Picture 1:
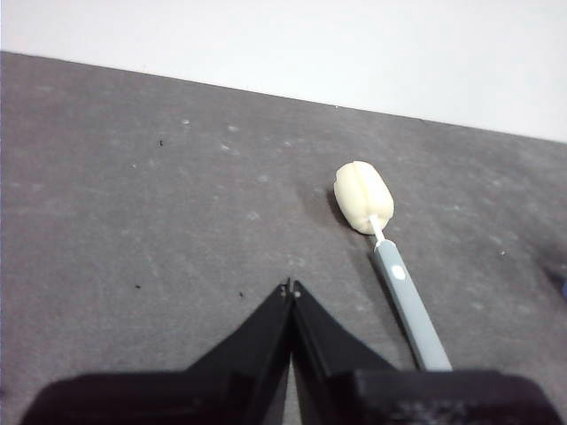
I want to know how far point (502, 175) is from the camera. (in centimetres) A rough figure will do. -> 66 cm.
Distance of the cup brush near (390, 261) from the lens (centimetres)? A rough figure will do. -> 34 cm.
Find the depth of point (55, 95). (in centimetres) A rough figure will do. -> 51 cm.
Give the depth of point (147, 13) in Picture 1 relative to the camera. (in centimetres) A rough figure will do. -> 61 cm.
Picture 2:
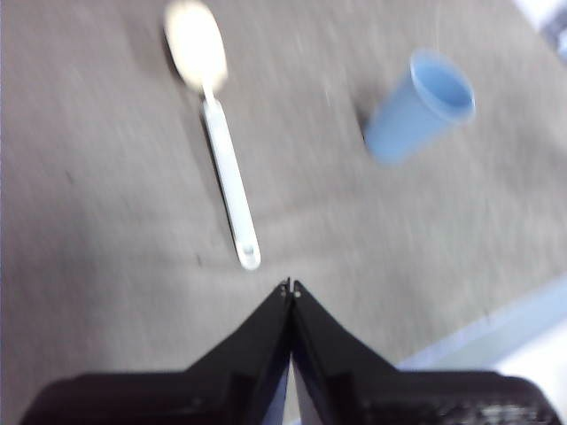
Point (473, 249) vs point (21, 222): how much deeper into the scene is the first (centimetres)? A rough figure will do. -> 19 cm.
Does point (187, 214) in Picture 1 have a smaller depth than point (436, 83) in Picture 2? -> Yes.
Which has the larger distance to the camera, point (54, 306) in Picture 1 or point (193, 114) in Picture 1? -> Point (193, 114) in Picture 1.
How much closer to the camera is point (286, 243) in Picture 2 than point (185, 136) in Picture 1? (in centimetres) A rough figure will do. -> 12 cm.
